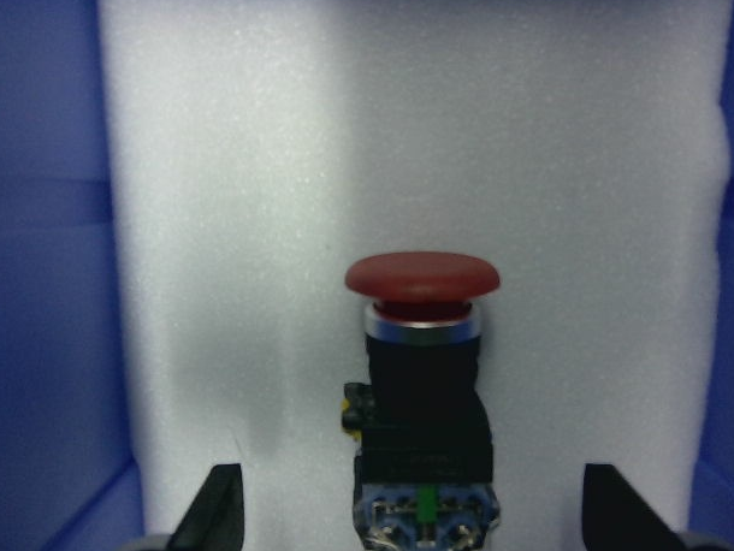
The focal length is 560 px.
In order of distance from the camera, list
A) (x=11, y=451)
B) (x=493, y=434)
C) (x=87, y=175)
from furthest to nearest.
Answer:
(x=493, y=434)
(x=87, y=175)
(x=11, y=451)

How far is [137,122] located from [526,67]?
10.8 cm

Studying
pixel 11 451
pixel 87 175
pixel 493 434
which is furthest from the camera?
pixel 493 434

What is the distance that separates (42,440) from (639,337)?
6.25 inches

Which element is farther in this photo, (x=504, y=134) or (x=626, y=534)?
(x=504, y=134)

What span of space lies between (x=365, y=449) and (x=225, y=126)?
0.310ft

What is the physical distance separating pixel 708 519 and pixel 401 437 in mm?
100

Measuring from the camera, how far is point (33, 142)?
4.95 inches

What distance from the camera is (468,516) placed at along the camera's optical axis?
0.461 feet

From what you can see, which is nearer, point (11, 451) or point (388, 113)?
point (11, 451)

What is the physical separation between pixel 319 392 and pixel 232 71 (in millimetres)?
95

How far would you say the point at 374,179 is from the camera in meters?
0.158

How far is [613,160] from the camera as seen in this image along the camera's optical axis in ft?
0.508

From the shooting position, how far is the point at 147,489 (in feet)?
0.562

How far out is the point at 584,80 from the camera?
152 mm

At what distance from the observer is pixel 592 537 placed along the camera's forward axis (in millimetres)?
139

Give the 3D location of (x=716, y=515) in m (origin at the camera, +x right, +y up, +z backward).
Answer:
(0.099, -0.068, -0.156)

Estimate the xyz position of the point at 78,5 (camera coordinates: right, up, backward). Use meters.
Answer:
(-0.073, 0.069, -0.142)

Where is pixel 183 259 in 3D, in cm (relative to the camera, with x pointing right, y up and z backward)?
(-5.3, 0.5, -16.2)

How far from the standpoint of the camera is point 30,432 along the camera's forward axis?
12.4 cm

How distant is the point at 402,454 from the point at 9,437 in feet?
0.282

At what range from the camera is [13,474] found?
118 millimetres
